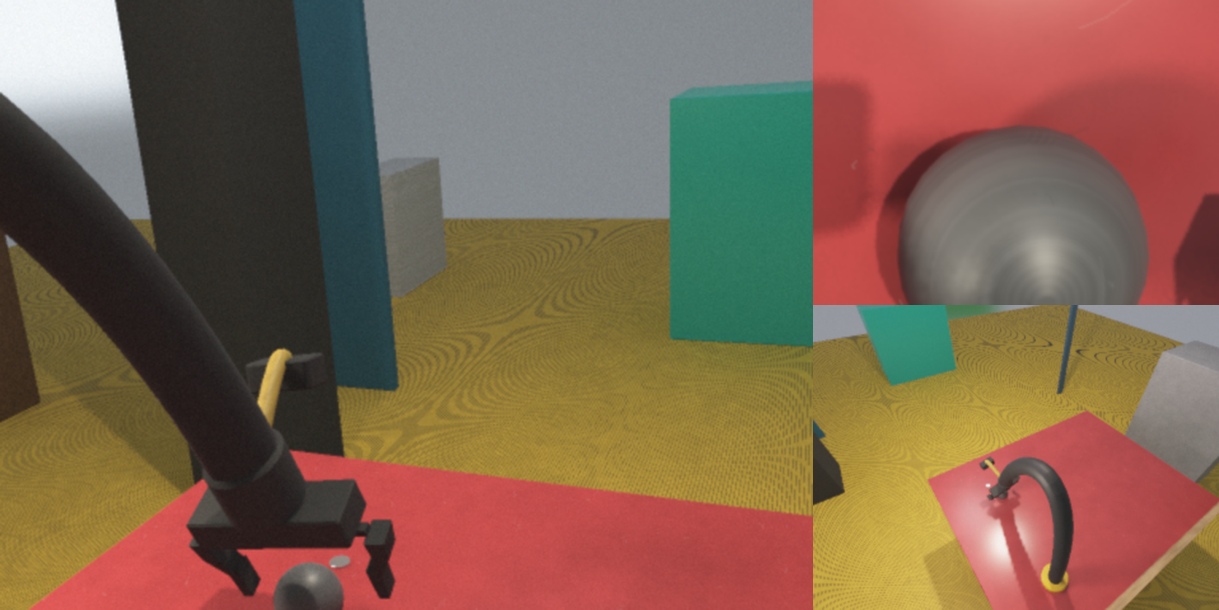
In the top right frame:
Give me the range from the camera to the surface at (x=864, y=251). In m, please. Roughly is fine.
around 0.18 m
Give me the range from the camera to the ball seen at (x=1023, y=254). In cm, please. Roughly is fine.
around 13 cm
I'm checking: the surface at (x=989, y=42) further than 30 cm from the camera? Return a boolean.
false
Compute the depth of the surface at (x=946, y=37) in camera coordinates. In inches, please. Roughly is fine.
around 7 in
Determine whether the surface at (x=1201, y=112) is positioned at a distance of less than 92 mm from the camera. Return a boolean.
false
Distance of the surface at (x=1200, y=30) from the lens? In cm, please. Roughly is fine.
around 18 cm
